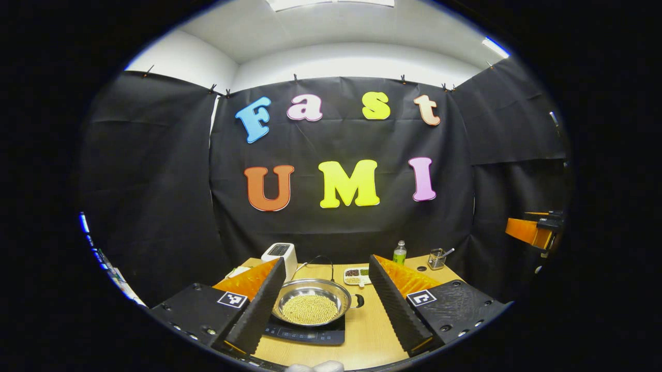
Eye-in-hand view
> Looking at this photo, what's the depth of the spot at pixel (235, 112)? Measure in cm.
93.9 cm.
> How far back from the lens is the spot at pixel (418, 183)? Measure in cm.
87.3 cm.
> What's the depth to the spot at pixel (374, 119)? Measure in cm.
90.9 cm.
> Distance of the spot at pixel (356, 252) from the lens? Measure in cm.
88.8 cm.
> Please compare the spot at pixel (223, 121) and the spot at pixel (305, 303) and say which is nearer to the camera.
The spot at pixel (305, 303).
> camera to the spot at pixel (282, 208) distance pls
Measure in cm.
90.6 cm.
